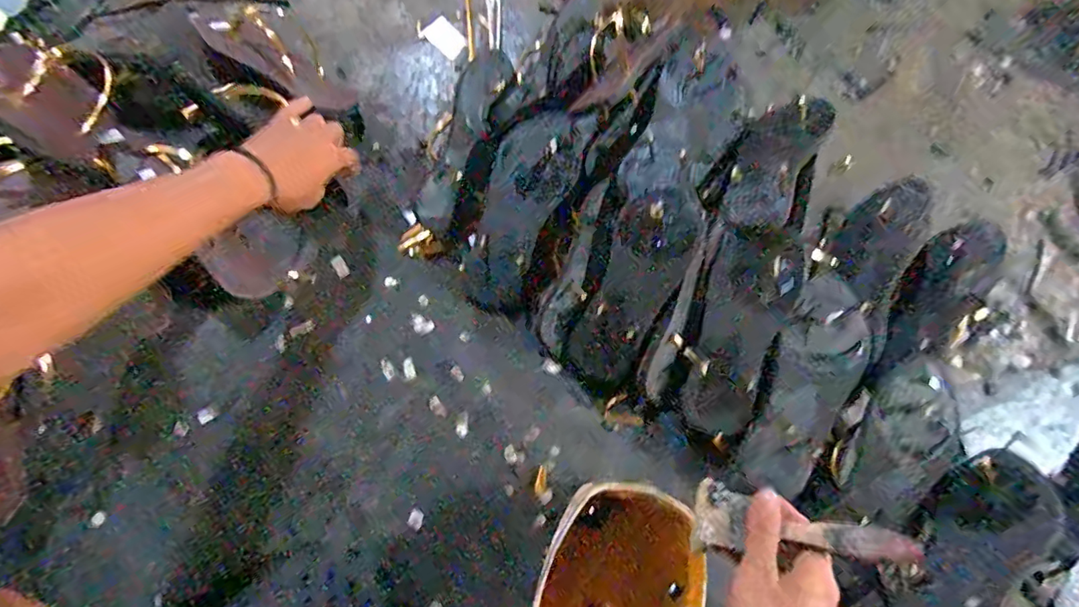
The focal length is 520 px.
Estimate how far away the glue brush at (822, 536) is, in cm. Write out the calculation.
Opposite edges: (695, 493), (923, 558)
Physical size across the view ~ 17.4 cm
Size in the image = sqrt((923 - 695)**2 + (558 - 493)**2) = 237 px
Distance = focal length * physical size / size in the image = 520 * 17.4 / 237 = 38.2 cm
